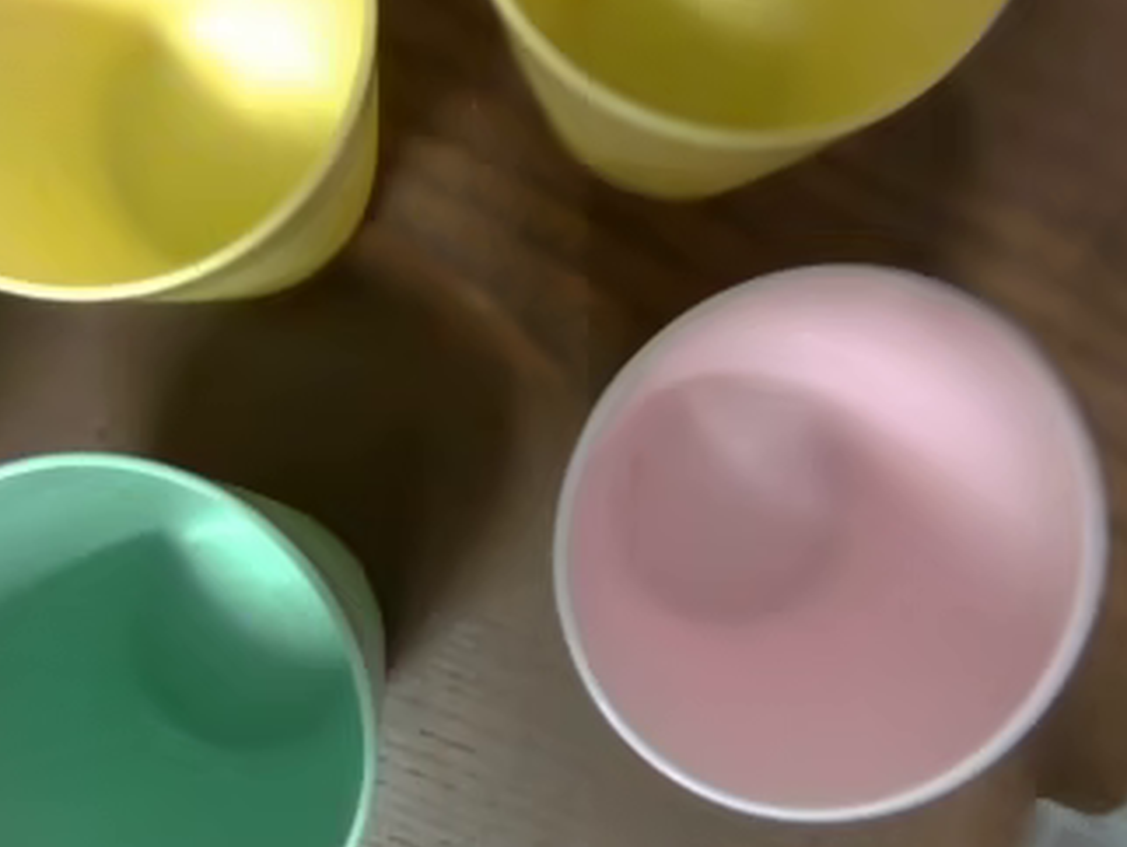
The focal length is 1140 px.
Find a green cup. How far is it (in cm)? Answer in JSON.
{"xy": [103, 663], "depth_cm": 22.2}
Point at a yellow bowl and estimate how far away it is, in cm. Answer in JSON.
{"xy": [78, 110], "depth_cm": 20.5}
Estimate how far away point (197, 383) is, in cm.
23.1
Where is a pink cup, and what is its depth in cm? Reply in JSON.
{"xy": [834, 519], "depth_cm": 24.2}
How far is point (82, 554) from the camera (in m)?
0.205
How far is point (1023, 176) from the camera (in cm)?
23.7
